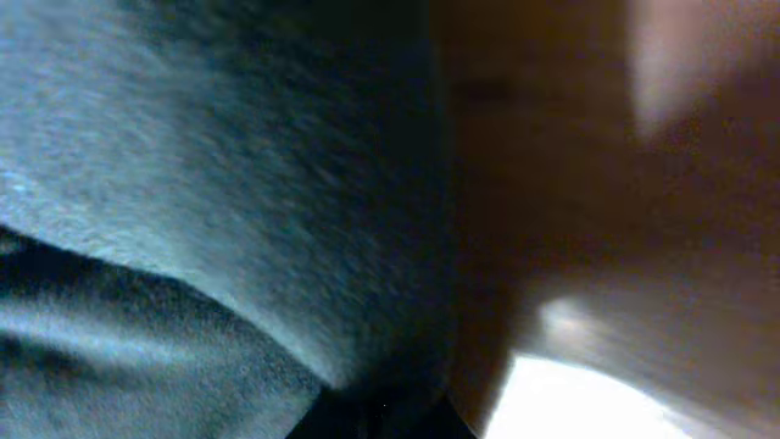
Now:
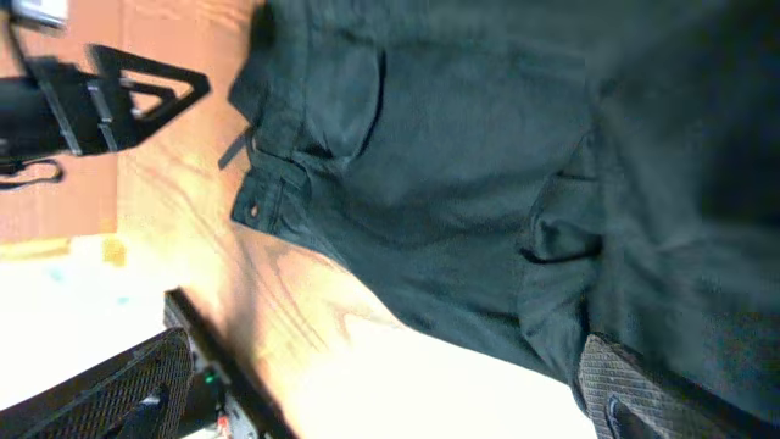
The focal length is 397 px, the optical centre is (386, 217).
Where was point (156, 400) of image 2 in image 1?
on the gripper
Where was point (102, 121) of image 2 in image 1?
out of view
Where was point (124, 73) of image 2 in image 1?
out of view
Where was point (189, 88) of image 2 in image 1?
out of view
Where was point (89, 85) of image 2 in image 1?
out of view
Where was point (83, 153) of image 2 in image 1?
out of view
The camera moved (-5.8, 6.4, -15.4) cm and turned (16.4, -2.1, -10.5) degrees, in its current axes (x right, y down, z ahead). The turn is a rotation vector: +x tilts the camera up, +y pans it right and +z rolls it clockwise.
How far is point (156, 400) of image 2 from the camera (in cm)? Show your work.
Match in image 1: it moves with the camera, so can't triangulate
Depth ≈ 8.2 cm
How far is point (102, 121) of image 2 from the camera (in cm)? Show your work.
Match in image 1: out of view, so can't triangulate
Depth ≈ 25.6 cm
